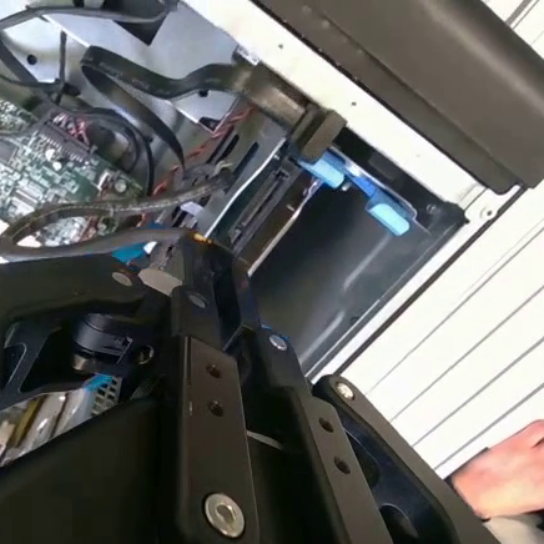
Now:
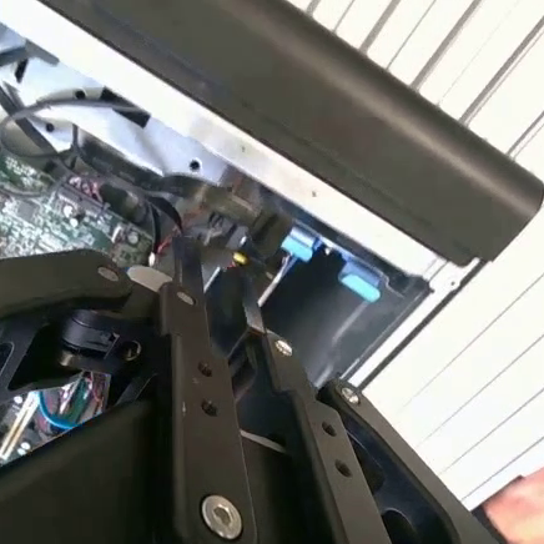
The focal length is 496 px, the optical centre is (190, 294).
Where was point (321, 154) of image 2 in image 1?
[365, 56]
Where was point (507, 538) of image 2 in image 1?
[473, 508]
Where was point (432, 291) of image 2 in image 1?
[467, 221]
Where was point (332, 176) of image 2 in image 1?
[375, 84]
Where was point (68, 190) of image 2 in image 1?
[51, 129]
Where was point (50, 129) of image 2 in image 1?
[32, 61]
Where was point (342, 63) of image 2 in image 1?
out of view
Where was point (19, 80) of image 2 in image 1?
out of view
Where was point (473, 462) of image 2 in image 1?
[451, 430]
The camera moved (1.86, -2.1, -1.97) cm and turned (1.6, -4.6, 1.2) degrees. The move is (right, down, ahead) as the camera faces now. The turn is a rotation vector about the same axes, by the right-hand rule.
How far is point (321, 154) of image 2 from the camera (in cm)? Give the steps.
In image 1: (365, 56)
Lens distortion: small
With the camera's turn undone = (365, 56) rotated by (-1.6, 4.6, -1.2) degrees = (403, 62)
Parallax in y = 62 - 154 = -92 px
Pixels from centre = 62 - 294 = -232 px
Depth = (focal length · move down - pixels from centre · move ahead) / parallax = (496 · (-2.1) - (-232) · (-1.97)) / (-92) = (-1041.6 - 457.04) / (-92) = -1498.64 / (-92) = 16.3 cm
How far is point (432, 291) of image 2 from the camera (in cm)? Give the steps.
In image 1: (467, 221)
Lens distortion: small
With the camera's turn undone = (467, 221) rotated by (-1.6, 4.6, -1.2) degrees = (519, 225)
Parallax in x = 519 - 432 = 87 px
Pixels from centre = 519 - 190 = 329 px
Depth = (focal length · move right - pixels from centre · move ahead) / parallax = (496 · 1.86 - 329 · (-1.97)) / 87 = (922.56 - (-648.13)) / 87 = 1570.69 / 87 = 18.1 cm
